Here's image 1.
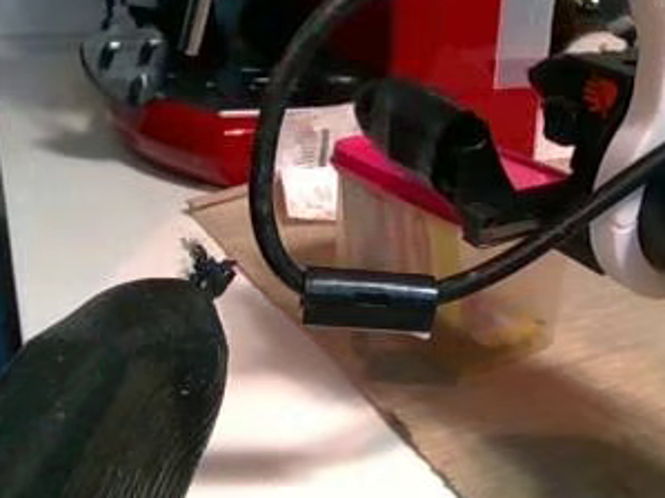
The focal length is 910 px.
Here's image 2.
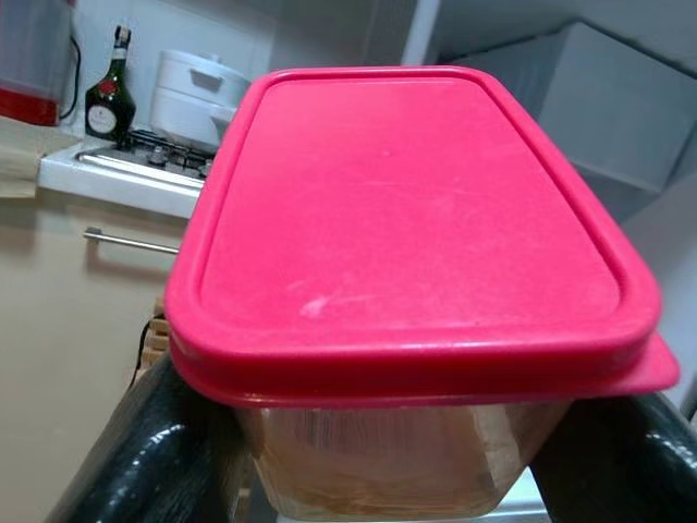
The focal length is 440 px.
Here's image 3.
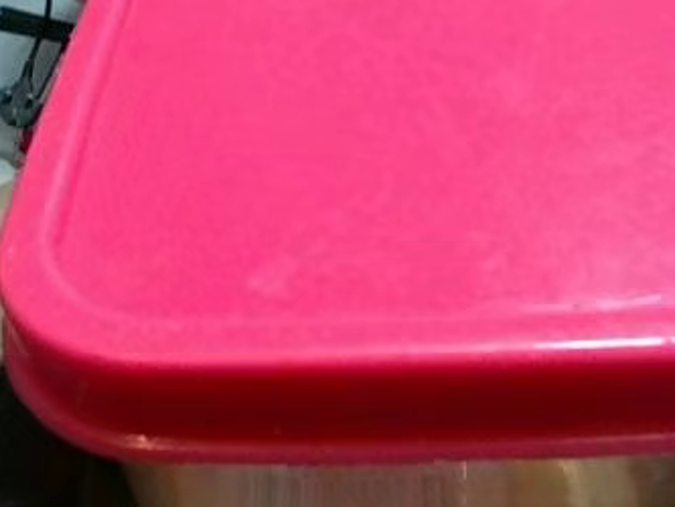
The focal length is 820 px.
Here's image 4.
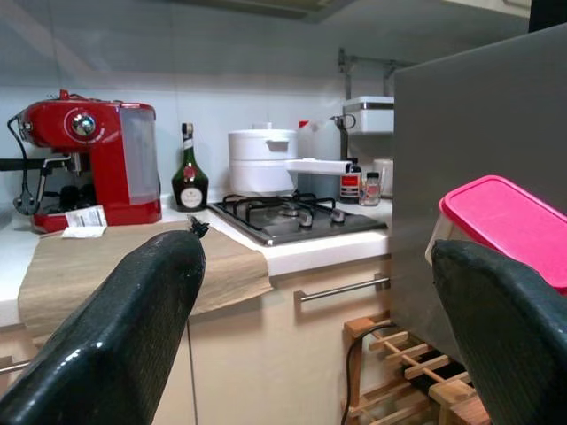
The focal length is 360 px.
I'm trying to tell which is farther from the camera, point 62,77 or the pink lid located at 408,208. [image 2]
point 62,77
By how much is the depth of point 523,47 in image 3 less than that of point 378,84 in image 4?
118 centimetres
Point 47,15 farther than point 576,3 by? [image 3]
around 76 centimetres
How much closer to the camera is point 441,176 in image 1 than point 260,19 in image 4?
78 centimetres
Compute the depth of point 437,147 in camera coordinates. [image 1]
around 24 centimetres
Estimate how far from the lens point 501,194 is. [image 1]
around 23 centimetres
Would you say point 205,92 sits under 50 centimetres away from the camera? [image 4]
no
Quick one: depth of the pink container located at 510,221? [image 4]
around 23 centimetres
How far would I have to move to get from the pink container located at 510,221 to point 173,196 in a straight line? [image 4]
around 90 centimetres
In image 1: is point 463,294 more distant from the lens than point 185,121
no
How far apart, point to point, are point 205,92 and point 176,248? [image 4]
around 100 centimetres
